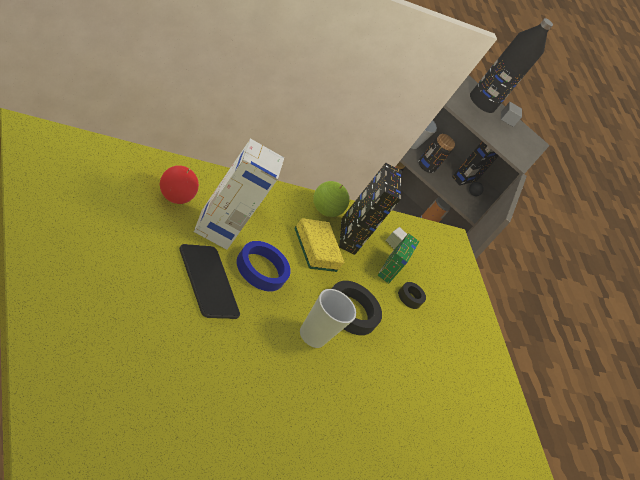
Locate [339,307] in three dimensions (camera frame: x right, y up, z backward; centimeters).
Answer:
(3.5, -12.2, -218.6)

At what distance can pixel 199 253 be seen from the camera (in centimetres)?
217.7

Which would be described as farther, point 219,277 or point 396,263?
point 396,263

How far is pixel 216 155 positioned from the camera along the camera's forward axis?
286.6cm

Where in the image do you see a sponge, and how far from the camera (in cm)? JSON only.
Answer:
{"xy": [319, 245], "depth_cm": 233.3}

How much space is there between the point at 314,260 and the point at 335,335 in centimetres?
19.5

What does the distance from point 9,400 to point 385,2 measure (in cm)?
127.5

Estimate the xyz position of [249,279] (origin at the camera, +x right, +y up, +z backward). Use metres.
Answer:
(-0.129, -0.072, -2.202)

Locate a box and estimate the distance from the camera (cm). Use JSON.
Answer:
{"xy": [370, 208], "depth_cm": 234.0}

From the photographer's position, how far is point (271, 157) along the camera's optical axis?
2146mm

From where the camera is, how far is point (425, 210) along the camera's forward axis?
3784mm

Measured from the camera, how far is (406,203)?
3761 mm

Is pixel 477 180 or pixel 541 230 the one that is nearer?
pixel 477 180

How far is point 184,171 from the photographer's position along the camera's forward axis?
2.212 metres

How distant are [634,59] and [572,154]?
1275 millimetres

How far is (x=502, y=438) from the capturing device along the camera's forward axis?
2.287 m

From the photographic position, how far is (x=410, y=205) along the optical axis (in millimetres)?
3765

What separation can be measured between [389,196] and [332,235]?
144 mm

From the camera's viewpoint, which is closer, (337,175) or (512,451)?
(512,451)
